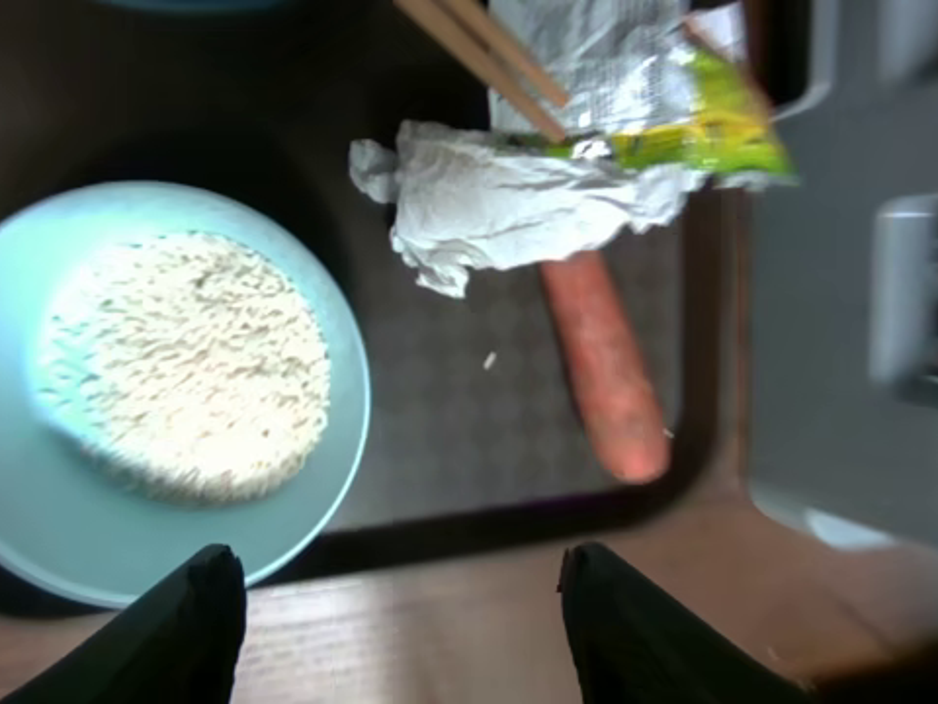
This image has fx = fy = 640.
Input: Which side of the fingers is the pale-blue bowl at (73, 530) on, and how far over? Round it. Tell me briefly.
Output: About 10 cm to the left.
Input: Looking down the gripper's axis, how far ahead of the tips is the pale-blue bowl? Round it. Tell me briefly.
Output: 8 cm or so.
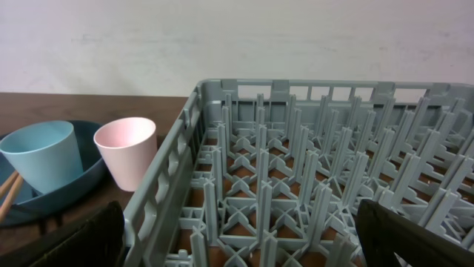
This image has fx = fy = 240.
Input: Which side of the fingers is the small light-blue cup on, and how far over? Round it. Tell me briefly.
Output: About 22 cm to the left.
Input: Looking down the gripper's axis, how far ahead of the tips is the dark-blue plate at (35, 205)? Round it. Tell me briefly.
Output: 13 cm or so.
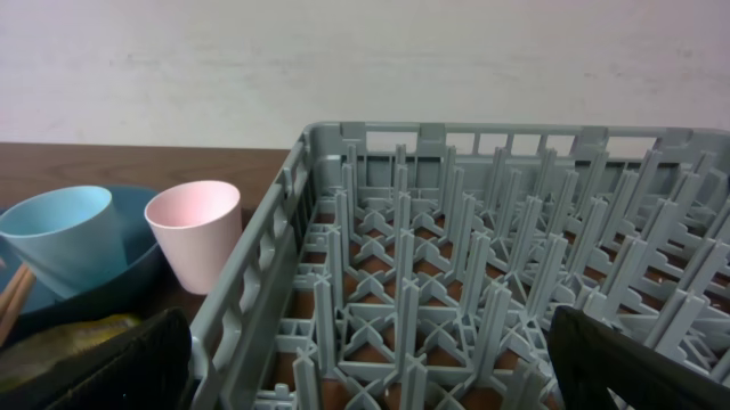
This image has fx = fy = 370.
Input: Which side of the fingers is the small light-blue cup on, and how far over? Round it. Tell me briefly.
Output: About 23 cm to the left.
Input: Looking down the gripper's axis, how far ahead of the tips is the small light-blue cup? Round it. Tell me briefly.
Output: 16 cm or so.
